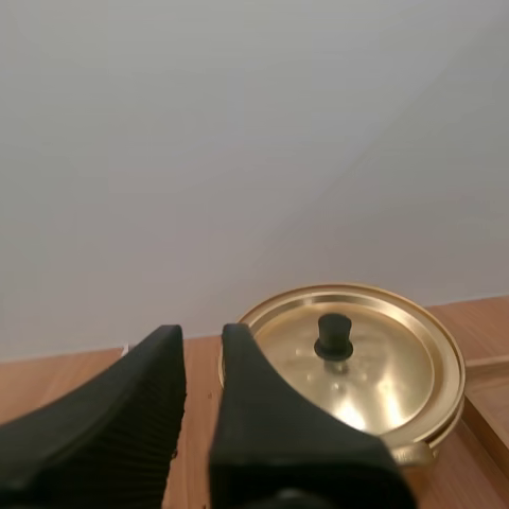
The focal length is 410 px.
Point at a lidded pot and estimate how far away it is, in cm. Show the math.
Pixel: (361, 366)
Endpoints: (282, 293), (458, 420)
Apparent span = √((458 − 282)² + (420 − 293)²) = 217 px
Real span ≈ 16.6 cm
Depth = focal length × real span / apparent span = 410 × 16.6 / 217 = 31.4 cm
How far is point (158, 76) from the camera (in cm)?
41.4
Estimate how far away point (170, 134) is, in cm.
43.3
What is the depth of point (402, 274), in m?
0.503
